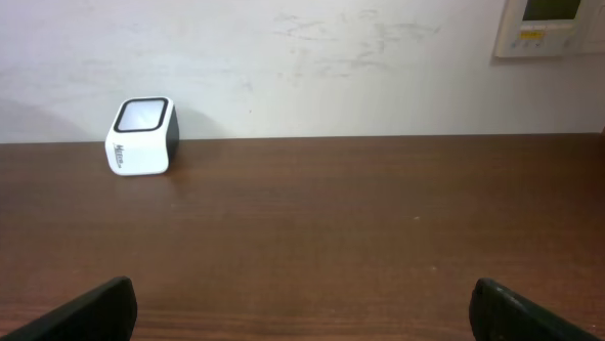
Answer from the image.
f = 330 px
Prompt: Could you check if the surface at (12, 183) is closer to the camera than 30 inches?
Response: Yes.

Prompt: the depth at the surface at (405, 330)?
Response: Roughly 10.7 inches.

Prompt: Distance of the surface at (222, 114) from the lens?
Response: Roughly 24.1 inches.

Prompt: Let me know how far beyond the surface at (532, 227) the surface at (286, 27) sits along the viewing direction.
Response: Roughly 6.0 inches.

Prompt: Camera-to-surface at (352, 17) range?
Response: Roughly 20.9 inches.

